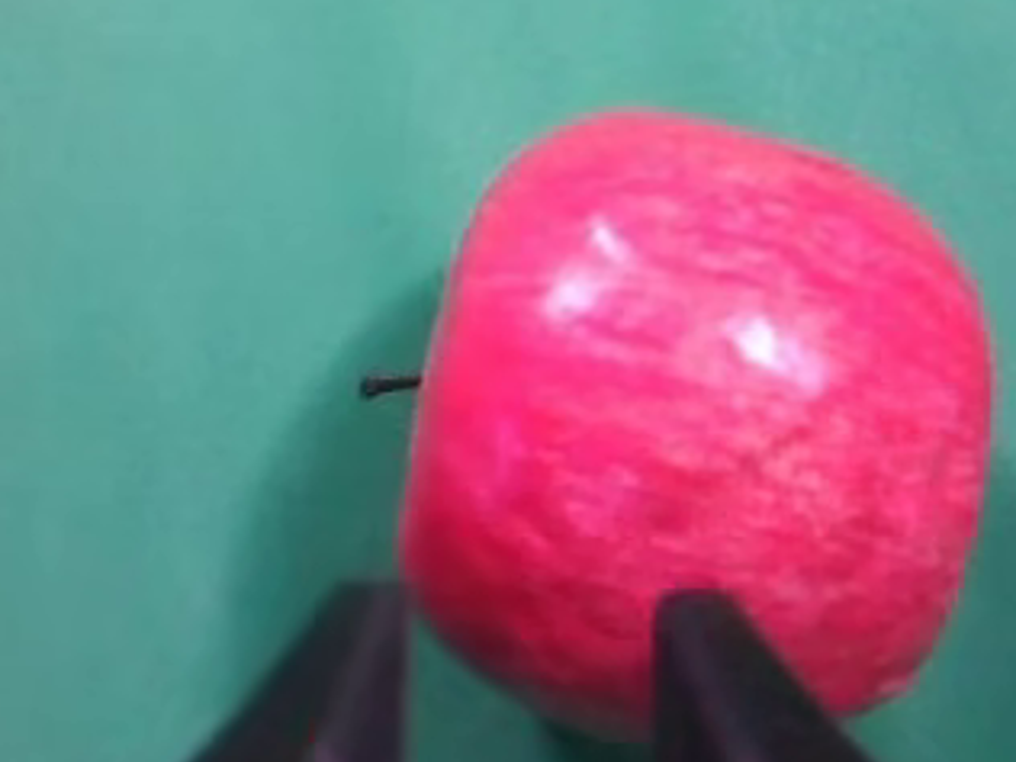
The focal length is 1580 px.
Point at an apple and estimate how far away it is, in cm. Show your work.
Pixel: (708, 368)
Edge pixels: (632, 738), (770, 139)
Apparent size = sqrt((770 - 632)**2 + (738 - 139)**2) = 615 px
Physical size ~ 7.3 cm
Depth = focal length * physical size / apparent size = 1580 * 7.3 / 615 = 18.8 cm
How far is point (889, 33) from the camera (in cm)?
25.2
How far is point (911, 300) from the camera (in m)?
0.181
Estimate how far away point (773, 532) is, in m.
0.172
